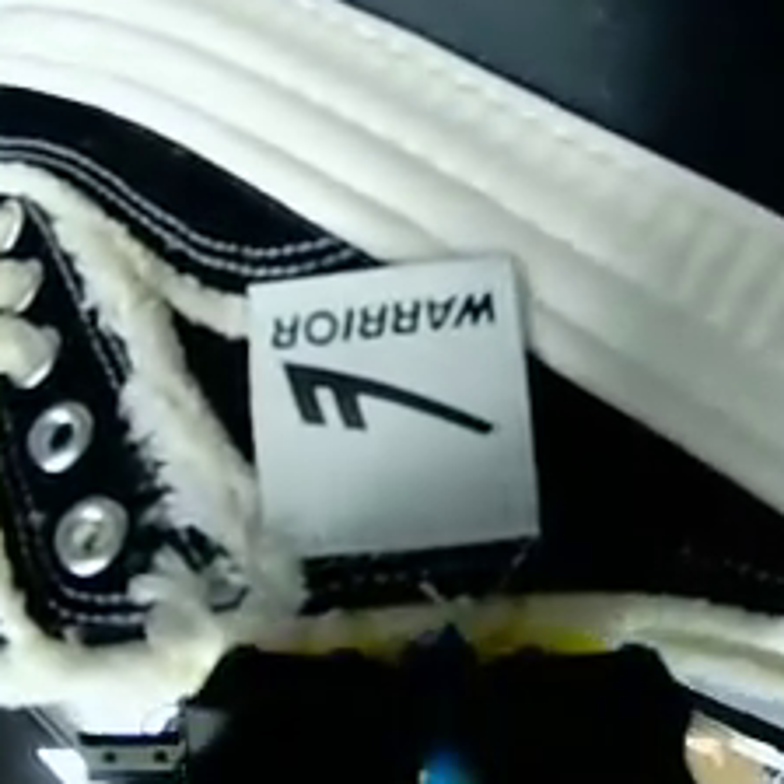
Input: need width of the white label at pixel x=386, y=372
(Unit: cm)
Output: 3.5 cm
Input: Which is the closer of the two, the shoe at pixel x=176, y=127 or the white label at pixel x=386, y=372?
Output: The white label
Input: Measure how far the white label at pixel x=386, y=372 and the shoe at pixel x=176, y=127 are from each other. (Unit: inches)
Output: 2.1 in
